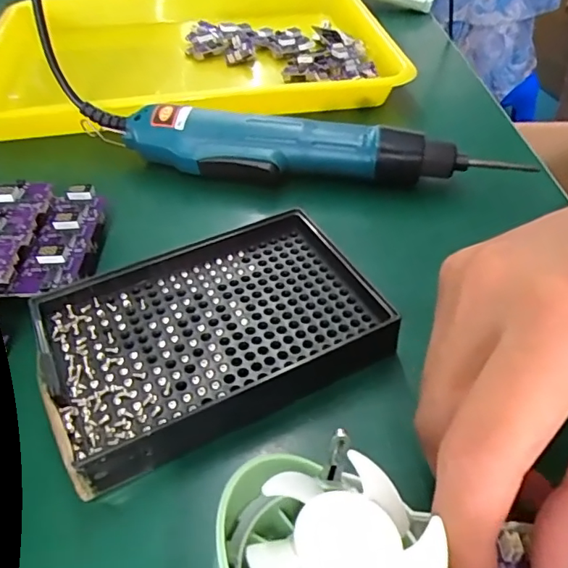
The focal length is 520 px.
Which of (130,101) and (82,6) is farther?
(82,6)

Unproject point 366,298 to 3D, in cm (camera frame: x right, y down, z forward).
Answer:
(3.8, 0.6, 23.9)

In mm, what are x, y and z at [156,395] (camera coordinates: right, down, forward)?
(-50, 44, 204)

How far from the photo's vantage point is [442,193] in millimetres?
320

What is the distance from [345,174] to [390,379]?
0.468 ft

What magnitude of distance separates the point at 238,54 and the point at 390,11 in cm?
20.4

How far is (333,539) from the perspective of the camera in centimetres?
13.0

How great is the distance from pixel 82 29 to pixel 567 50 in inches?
68.20

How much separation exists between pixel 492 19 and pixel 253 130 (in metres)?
0.760

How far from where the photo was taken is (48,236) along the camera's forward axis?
0.882ft

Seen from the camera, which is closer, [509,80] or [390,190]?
[390,190]

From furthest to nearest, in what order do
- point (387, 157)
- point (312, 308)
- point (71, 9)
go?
point (71, 9)
point (387, 157)
point (312, 308)

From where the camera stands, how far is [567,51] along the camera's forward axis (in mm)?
1718

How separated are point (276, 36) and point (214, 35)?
5.5 centimetres

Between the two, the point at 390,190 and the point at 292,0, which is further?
the point at 292,0

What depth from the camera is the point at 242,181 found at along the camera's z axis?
1.087 feet

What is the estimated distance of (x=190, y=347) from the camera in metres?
0.221

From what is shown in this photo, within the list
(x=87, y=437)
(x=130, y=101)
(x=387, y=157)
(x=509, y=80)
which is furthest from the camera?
(x=509, y=80)

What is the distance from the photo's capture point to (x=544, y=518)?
0.457 feet

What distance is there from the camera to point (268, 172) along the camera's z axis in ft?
1.032

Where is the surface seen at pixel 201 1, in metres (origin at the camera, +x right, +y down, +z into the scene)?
(-0.084, -0.288, 0.530)

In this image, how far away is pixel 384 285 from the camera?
0.870ft

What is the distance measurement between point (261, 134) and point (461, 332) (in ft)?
0.669
